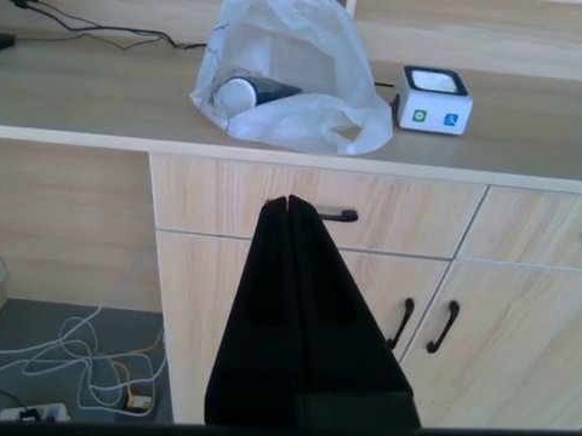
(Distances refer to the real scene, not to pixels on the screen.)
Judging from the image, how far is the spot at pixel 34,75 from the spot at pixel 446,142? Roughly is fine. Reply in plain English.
The spot at pixel 34,75 and the spot at pixel 446,142 are 669 mm apart.

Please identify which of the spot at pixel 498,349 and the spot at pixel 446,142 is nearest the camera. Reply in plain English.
Comparing how far the spot at pixel 498,349 and the spot at pixel 446,142 are from the camera, the nearer is the spot at pixel 446,142.

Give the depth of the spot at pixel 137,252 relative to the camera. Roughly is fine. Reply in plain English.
Along the camera's viewing axis, the spot at pixel 137,252 is 1267 mm out.

